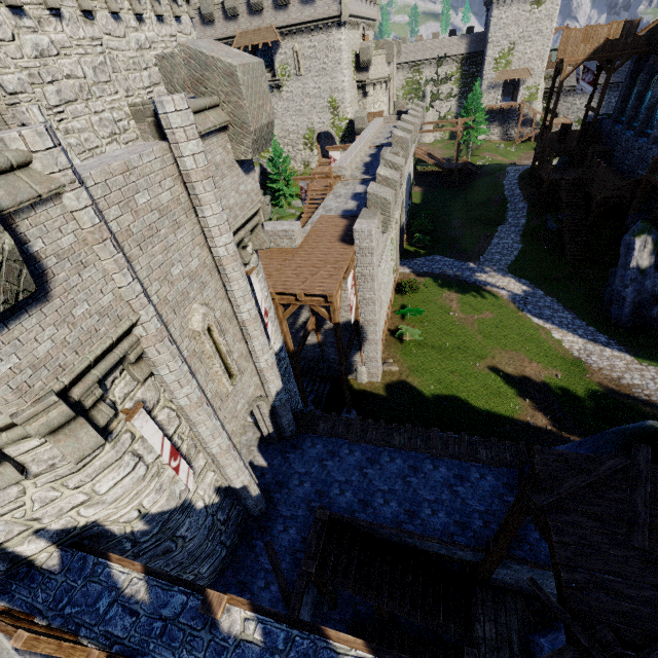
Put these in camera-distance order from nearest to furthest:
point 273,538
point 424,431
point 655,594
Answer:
point 655,594
point 273,538
point 424,431

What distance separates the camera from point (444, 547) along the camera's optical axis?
997 centimetres

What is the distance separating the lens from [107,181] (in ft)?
17.6

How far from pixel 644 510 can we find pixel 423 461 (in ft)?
22.3

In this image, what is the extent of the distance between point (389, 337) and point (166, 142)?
2110cm

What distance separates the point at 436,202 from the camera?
1780 inches

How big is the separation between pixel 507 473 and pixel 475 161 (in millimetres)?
57077

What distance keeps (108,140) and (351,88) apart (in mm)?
38402

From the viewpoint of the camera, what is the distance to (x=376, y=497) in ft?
36.0

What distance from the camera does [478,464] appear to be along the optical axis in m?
11.4

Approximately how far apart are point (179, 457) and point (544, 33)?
78217 mm

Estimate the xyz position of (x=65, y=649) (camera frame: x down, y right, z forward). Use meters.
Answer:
(3.87, -3.19, 3.98)

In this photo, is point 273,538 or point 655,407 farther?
point 655,407

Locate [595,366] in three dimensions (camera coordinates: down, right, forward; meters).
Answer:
(2.36, 16.78, 20.69)

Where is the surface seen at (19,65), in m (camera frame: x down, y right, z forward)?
(-5.94, -6.99, 7.41)

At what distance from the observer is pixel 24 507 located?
212 inches

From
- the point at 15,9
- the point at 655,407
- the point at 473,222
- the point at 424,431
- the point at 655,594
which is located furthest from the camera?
the point at 473,222

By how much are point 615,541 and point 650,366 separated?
69.1ft

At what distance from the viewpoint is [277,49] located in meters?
37.4

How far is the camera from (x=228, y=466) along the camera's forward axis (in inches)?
345

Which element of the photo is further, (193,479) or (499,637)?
(499,637)

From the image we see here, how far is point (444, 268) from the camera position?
3219 cm
